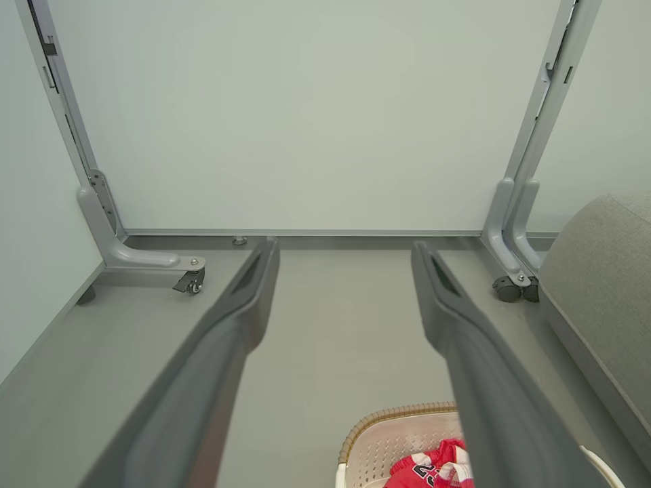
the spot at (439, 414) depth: 16.5 inches
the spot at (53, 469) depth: 18.9 inches
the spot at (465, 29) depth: 24.0 inches
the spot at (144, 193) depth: 30.4 inches
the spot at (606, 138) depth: 29.2 inches
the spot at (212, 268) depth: 33.2 inches
